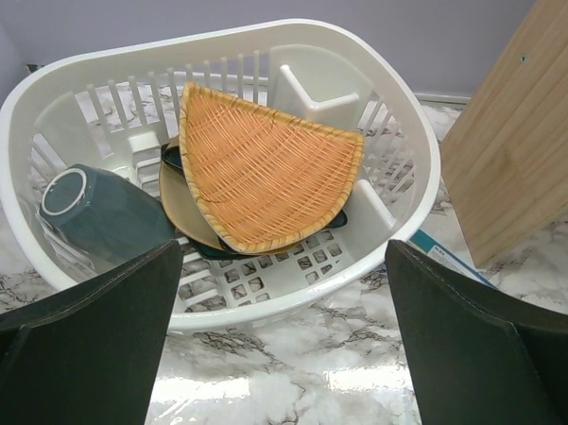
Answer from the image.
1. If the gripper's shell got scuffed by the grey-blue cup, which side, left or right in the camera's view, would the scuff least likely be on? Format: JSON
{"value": "right"}
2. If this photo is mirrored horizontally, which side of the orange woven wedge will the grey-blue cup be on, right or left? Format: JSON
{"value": "right"}
